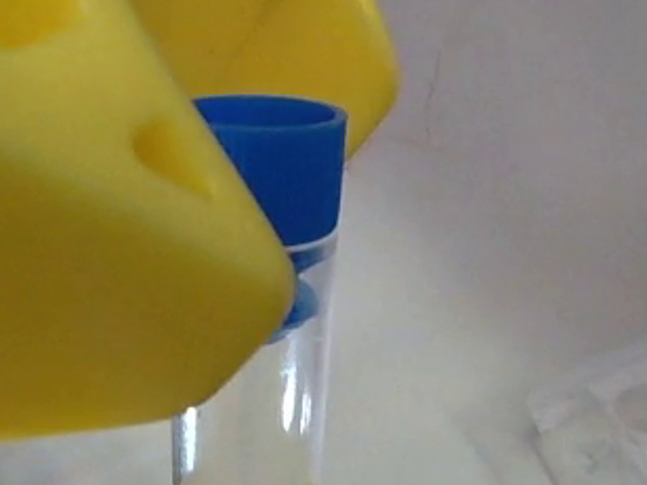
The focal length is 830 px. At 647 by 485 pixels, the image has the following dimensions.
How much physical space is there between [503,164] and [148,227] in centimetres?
30.0

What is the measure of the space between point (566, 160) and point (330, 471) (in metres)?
0.145

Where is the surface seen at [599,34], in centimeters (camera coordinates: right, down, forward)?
(10.9, -8.3, 34.1)

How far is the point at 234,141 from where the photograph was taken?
0.210 feet

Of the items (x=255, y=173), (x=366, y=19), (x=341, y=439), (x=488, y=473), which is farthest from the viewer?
(x=341, y=439)

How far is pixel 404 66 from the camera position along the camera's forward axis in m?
0.367

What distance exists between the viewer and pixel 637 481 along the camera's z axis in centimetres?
26.3

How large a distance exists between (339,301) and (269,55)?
0.772 feet

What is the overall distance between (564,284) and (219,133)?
0.254m

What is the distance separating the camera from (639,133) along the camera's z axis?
1.037 ft

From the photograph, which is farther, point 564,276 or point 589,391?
point 564,276

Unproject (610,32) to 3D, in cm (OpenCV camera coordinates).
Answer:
(11.3, -8.3, 34.0)

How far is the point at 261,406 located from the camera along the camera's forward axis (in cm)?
7.2

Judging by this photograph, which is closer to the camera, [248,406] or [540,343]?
[248,406]

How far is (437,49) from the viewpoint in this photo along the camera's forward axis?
0.365 metres

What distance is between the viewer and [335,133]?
68 mm

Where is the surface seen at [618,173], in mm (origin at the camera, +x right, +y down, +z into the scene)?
(106, -25, 312)

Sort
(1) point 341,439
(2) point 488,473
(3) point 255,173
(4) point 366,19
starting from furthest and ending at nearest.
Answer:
(1) point 341,439, (2) point 488,473, (4) point 366,19, (3) point 255,173

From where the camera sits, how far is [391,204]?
337 mm

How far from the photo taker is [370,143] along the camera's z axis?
0.355 meters

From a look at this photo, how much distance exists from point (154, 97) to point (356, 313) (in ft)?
0.918

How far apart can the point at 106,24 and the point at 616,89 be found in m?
0.313
